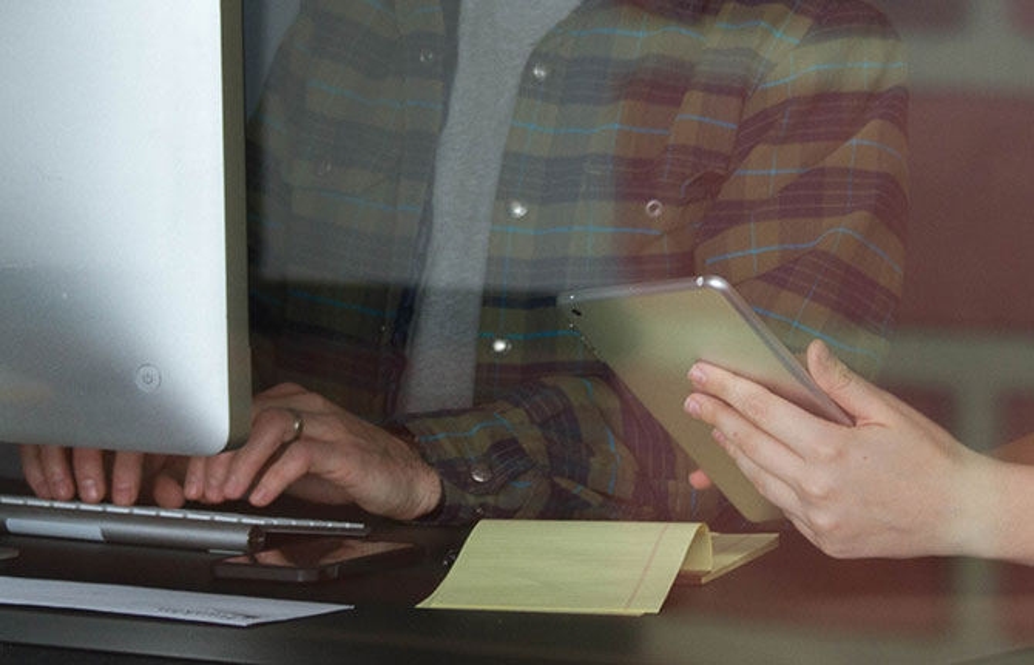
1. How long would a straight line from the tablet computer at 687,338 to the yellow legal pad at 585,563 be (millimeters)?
160 millimeters
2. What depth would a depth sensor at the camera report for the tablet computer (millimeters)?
1056 millimeters
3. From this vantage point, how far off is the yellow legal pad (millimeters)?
967 millimeters
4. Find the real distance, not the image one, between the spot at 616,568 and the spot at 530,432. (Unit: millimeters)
488 millimeters
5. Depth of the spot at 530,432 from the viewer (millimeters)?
1443 millimeters
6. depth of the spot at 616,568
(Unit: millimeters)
959 millimeters
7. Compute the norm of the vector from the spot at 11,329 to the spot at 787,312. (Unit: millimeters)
656 millimeters
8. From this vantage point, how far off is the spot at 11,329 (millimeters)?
994 millimeters
